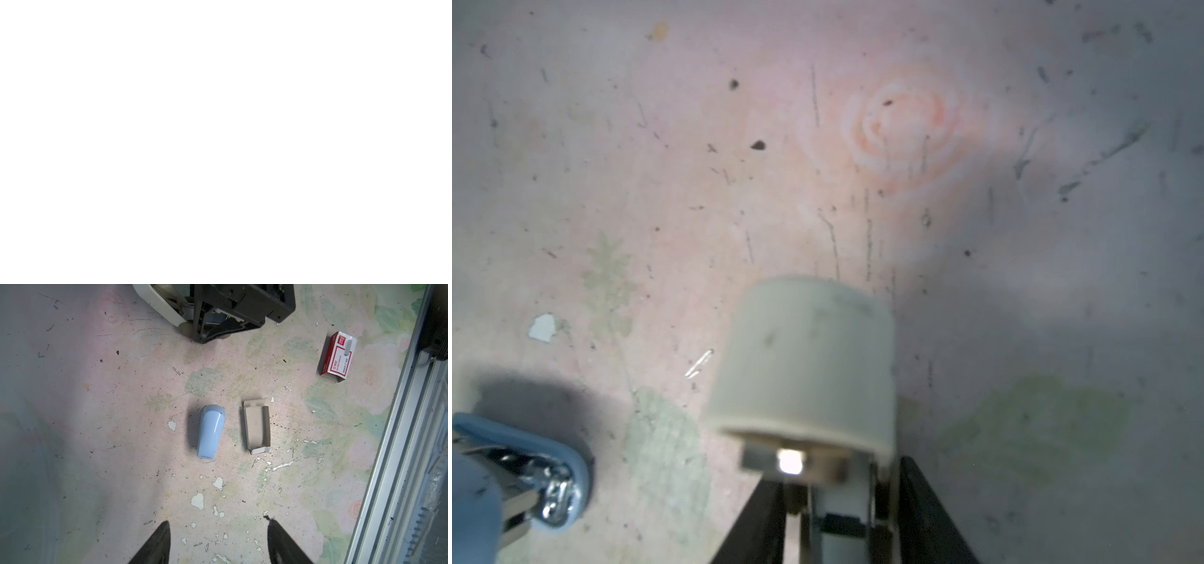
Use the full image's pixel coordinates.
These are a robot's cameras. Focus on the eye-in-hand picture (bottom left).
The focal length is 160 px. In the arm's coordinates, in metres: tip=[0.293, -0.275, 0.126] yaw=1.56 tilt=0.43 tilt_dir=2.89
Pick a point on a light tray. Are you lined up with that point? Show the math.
Light tray: pixel (260, 450)
Going straight down, the gripper lands at: (207, 472)
Offset right in the image ≈ 0.068 m
Offset up in the image ≈ 0.029 m
Image right, in the arm's axes = (cos(yaw), sin(yaw)) = (cos(1.56), sin(1.56)) = (0.011, 1.000)
Image up, in the arm's axes = (-sin(yaw), cos(yaw)) = (-1.000, 0.011)
Move = offset right * image right + offset up * image up = 0.068 * (0.011, 1.000) + 0.029 * (-1.000, 0.011) = (-0.028, 0.068) m
New position = tip + move = (0.293, -0.275) + (-0.028, 0.068) = (0.265, -0.207) m
Length of the move = sqrt((-0.028)^2 + 0.068^2) = 0.074 m
Lined up (within 0.02 m)? 0.074 >= 0.02, so no
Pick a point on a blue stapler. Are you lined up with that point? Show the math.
Blue stapler: pixel (210, 431)
Going straight down, the gripper lands at: (207, 472)
Offset right in the image ≈ 0.002 m
Offset up in the image ≈ 0.052 m
Image right, in the arm's axes = (cos(yaw), sin(yaw)) = (cos(1.56), sin(1.56)) = (0.011, 1.000)
Image up, in the arm's axes = (-sin(yaw), cos(yaw)) = (-1.000, 0.011)
Move = offset right * image right + offset up * image up = 0.002 * (0.011, 1.000) + 0.052 * (-1.000, 0.011) = (-0.052, 0.003) m
New position = tip + move = (0.293, -0.275) + (-0.052, 0.003) = (0.241, -0.272) m
Length of the move = sqrt((-0.052)^2 + 0.003^2) = 0.052 m
Lined up (within 0.02 m)? 0.052 >= 0.02, so no
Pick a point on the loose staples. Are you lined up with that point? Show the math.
Loose staples: pixel (176, 370)
Going straight down, the gripper lands at: (207, 472)
Offset right in the image ≈ -0.036 m
Offset up in the image ≈ 0.123 m
Image right, in the arm's axes = (cos(yaw), sin(yaw)) = (cos(1.56), sin(1.56)) = (0.011, 1.000)
Image up, in the arm's axes = (-sin(yaw), cos(yaw)) = (-1.000, 0.011)
Move = offset right * image right + offset up * image up = -0.036 * (0.011, 1.000) + 0.123 * (-1.000, 0.011) = (-0.123, -0.035) m
New position = tip + move = (0.293, -0.275) + (-0.123, -0.035) = (0.170, -0.310) m
Length of the move = sqrt((-0.123)^2 + (-0.035)^2) = 0.128 m
Lined up (within 0.02 m)? 0.128 >= 0.02, so no
